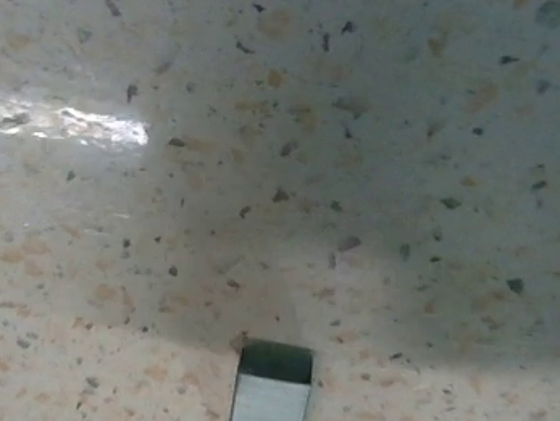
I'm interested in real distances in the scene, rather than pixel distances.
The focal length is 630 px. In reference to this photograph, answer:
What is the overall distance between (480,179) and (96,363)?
0.073 metres

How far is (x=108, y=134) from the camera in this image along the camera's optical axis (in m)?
0.089

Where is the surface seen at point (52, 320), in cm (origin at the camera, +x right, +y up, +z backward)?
(-3.9, -1.9, -10.8)

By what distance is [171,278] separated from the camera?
0.330 feet

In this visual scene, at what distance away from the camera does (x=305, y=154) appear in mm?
88

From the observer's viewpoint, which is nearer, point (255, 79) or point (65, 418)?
point (255, 79)

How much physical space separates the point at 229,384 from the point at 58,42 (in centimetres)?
6.3

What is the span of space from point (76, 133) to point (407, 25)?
0.155 feet

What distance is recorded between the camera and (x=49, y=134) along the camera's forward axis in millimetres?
90

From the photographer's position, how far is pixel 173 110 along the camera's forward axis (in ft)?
0.283

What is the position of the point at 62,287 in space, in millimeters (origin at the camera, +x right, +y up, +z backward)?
(-36, -13, -104)

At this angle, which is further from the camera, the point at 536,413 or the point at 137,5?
the point at 536,413

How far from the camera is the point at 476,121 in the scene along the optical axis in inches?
3.26

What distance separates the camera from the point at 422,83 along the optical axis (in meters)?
0.081

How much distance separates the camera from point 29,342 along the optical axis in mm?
111

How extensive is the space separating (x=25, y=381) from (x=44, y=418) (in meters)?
0.010

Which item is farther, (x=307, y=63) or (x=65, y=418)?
(x=65, y=418)

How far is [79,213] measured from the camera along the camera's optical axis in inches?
3.79

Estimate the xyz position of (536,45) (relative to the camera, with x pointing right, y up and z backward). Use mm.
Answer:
(31, 20, -77)

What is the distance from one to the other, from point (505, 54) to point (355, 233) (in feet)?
0.104

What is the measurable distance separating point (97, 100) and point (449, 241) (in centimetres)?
5.3
